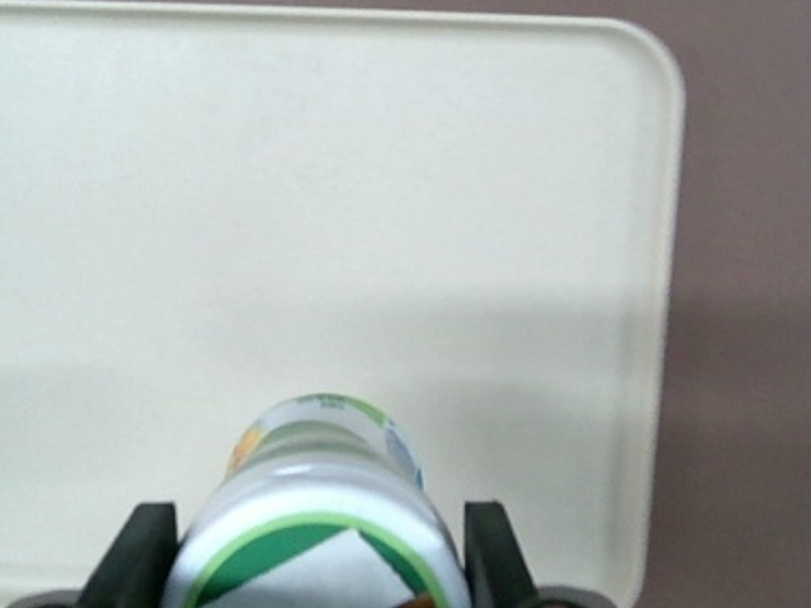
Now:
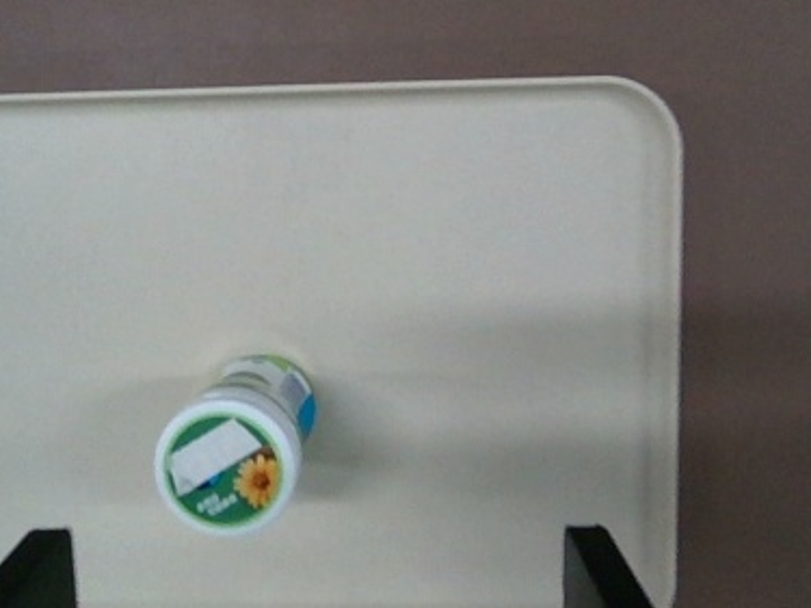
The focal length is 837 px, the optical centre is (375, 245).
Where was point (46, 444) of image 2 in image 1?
out of view
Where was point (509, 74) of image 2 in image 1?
[499, 11]
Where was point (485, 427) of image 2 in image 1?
[449, 398]
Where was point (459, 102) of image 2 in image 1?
[443, 39]
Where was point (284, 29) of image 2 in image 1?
out of view
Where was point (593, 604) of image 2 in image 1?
on the gripper
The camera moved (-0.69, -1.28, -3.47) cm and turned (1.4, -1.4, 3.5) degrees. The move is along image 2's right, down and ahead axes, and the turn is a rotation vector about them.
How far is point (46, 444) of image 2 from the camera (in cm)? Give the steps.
Match in image 1: out of view, so can't triangulate
Estimated depth ≈ 39.2 cm
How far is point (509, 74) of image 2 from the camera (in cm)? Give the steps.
Match in image 1: (499, 11)
Lens distortion: small
Without the rotation = (499, 11) rotated by (-1.4, 1.4, -3.5) degrees = (505, 24)
Parallax in y = 24 − 74 = -50 px
Pixels from centre = 24 − 245 = -221 px
Depth = (focal length × move down − pixels from centre × move ahead) ÷ parallax = (837 × (-1.28) − (-221) × (-3.47)) ÷ (-50) = (-1071.36 − 766.87) ÷ (-50) = -1838.23 ÷ (-50) = 36.8 cm
